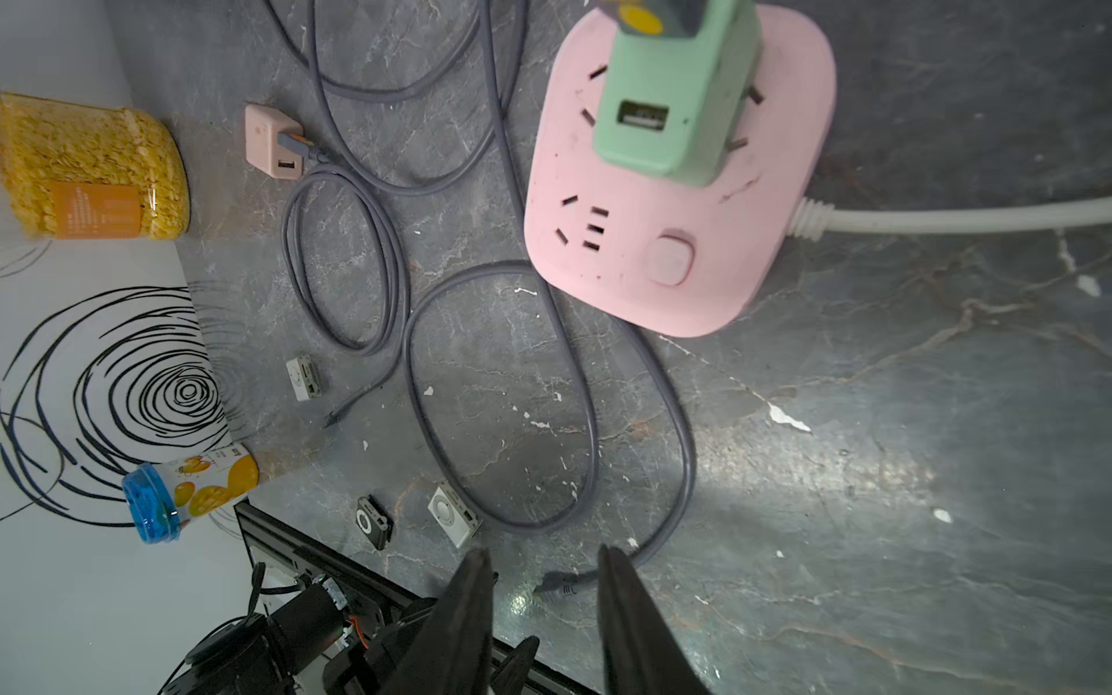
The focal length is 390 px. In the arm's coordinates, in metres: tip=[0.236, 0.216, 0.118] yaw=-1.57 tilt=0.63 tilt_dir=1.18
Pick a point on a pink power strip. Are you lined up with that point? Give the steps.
Pink power strip: pixel (662, 252)
Spot straight below the gripper: (675, 418)
Error right in the picture ≈ -0.001 m
Error up in the picture ≈ 0.070 m
Picture right, in the arm's axes = (cos(yaw), sin(yaw)) = (cos(-1.57), sin(-1.57)) = (0.001, -1.000)
Picture up, in the arm's axes = (-sin(yaw), cos(yaw)) = (1.000, 0.001)
Move = error right × picture right + error up × picture up = -0.001 × (0.001, -1.000) + 0.070 × (1.000, 0.001) = (0.070, 0.001) m
Target = tip + move = (0.236, 0.216) + (0.070, 0.001) = (0.306, 0.217) m
Distance to move = √(0.070² + 0.001²) = 0.070 m
Lined up (within 0.02 m)? 0.070 ≥ 0.02, so no
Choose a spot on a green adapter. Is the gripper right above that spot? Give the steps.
Green adapter: pixel (677, 83)
Spot straight below the gripper: (675, 418)
Error right in the picture ≈ 0.014 m
Error up in the picture ≈ 0.105 m
Picture right, in the arm's axes = (cos(yaw), sin(yaw)) = (cos(-1.57), sin(-1.57)) = (0.001, -1.000)
Picture up, in the arm's axes = (-sin(yaw), cos(yaw)) = (1.000, 0.001)
Move = error right × picture right + error up × picture up = 0.014 × (0.001, -1.000) + 0.105 × (1.000, 0.001) = (0.105, -0.014) m
Target = tip + move = (0.236, 0.216) + (0.105, -0.014) = (0.341, 0.202) m
Distance to move = √(0.105² + (-0.014)²) = 0.106 m
Lined up (within 0.02 m)? 0.106 ≥ 0.02, so no
